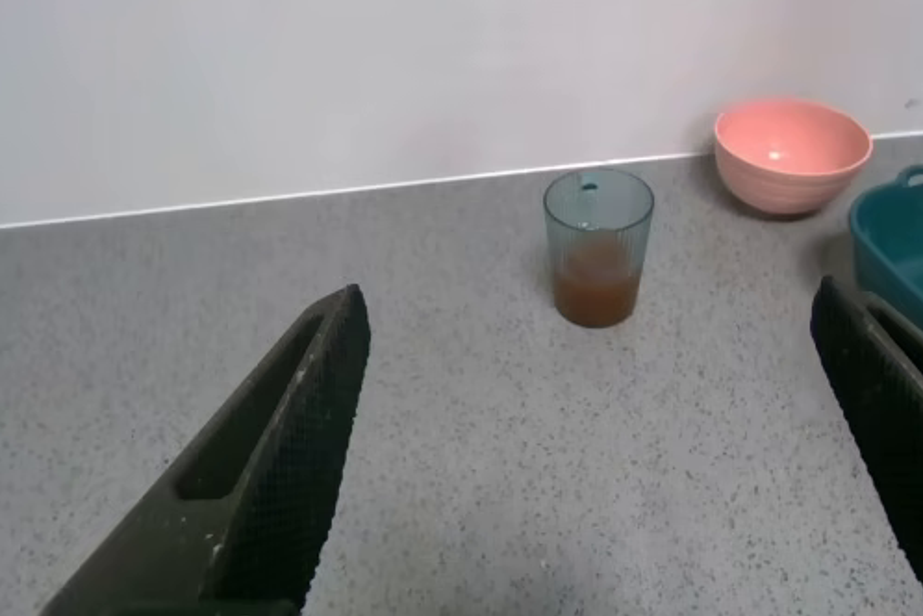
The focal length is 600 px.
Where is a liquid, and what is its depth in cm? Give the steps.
Pixel: (597, 281)
Endpoints: (553, 282), (638, 282)
Size in the image = 638 - 553 = 85 px
True size ≈ 6.9 cm
Depth = focal length * true size / size in the image = 600 * 6.9 / 85 = 48.7 cm
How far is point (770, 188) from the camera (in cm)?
55.5
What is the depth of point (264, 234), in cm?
62.5
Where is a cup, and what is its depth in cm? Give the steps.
Pixel: (597, 199)
Endpoints: (598, 169), (598, 327)
Size in the image = 327 - 169 = 158 px
True size ≈ 13.0 cm
Depth = focal length * true size / size in the image = 600 * 13.0 / 158 = 49.4 cm
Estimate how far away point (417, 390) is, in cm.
47.1
